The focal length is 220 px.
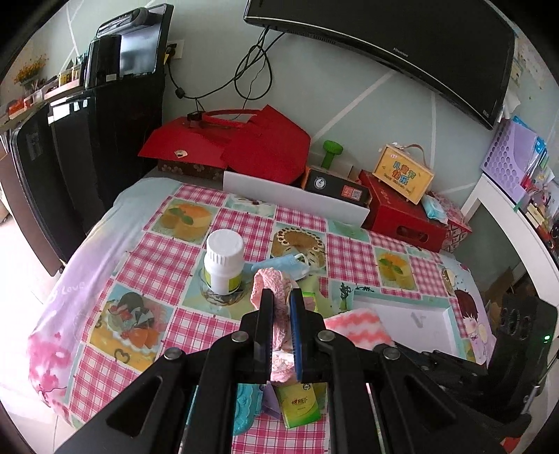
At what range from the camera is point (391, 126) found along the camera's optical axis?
633 millimetres

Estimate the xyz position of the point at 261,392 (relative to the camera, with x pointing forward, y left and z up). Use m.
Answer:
(0.176, 0.017, -0.154)

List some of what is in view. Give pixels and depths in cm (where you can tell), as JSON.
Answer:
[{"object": "white pill bottle", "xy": [224, 260], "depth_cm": 26.5}, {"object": "white board", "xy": [293, 199], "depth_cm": 54.7}, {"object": "pink lace cloth", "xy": [273, 283]}]

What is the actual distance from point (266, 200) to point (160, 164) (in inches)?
17.03

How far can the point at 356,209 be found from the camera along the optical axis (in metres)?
0.548

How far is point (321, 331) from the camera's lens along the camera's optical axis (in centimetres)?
8.1

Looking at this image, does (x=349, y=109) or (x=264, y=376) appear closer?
(x=264, y=376)

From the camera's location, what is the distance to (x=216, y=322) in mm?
294

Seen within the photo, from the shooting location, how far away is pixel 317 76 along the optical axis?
1.846 ft

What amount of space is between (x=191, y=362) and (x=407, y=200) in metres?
0.788

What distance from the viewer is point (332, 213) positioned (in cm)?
55.8

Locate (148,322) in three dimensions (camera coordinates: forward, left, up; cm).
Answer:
(25.8, 19.2, -12.1)

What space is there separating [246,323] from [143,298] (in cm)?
27.8

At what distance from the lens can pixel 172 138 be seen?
1.815ft

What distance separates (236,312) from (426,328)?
1.270 feet

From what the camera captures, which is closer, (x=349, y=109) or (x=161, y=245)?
(x=161, y=245)

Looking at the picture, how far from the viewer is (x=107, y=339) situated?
21.2 centimetres

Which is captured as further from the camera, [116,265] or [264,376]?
[116,265]
